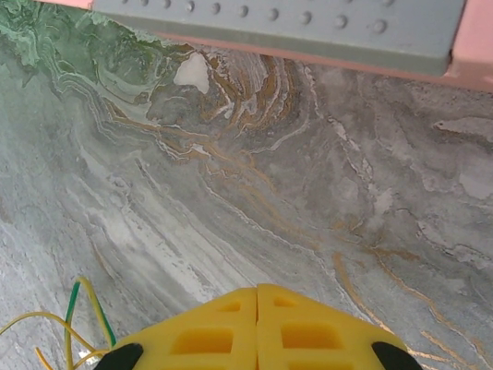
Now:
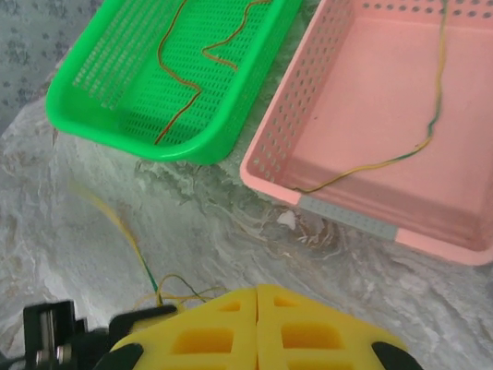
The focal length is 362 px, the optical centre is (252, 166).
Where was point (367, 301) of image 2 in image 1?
[377, 235]
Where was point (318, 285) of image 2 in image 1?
[264, 208]
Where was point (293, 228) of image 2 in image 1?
[205, 90]
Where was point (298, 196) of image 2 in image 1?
out of view
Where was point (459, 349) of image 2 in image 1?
out of view
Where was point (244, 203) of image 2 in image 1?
[115, 58]
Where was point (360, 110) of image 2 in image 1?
out of view
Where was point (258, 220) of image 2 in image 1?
[143, 86]
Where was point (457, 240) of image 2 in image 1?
out of view
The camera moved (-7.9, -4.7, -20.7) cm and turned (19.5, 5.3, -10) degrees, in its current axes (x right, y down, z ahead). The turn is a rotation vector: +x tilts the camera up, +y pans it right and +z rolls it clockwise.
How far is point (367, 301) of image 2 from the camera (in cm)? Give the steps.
Match in image 1: (377, 235)
Lens distortion: small
Corrected for the turn = (377, 235) rotated by (-19.5, -5.3, 10) degrees = (329, 394)
Shift in y = 394 - 301 = 93 px
Pixels from centre = 394 - 166 = 228 px
Depth = (focal length × move down - pixels from centre × move ahead) / shift = (362 × (-4.7) - 228 × (-20.7)) / 93 = (-1701.4 - (-4719.6)) / 93 = 3018.2 / 93 = 32.5 cm
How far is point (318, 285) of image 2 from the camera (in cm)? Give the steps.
Match in image 1: (264, 208)
Lens distortion: small
Corrected for the turn = (264, 208) rotated by (-19.5, -5.3, 10) degrees = (210, 342)
Shift in x = 210 - 318 = -108 px
Pixels from centre = 210 - 252 = -42 px
Depth = (focal length × move right - pixels from centre × move ahead) / shift = (362 × (-7.9) - (-42) × (-20.7)) / (-108) = (-2859.8 - 869.4) / (-108) = -3729.2 / (-108) = 34.5 cm
